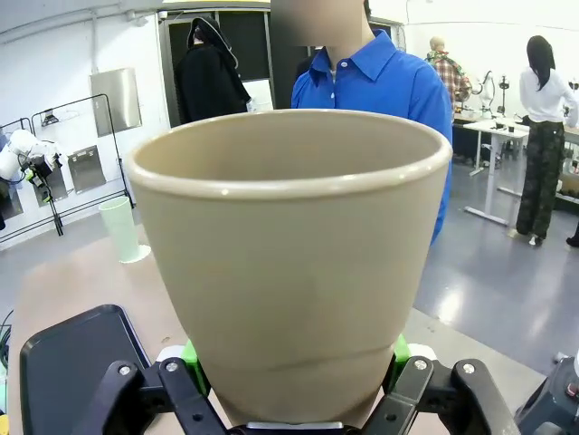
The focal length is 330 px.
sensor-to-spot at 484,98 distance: 4.4m
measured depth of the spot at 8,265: 2.6m
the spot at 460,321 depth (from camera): 1.7m
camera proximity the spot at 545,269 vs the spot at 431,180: the spot at 431,180
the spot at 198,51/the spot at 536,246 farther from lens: the spot at 536,246
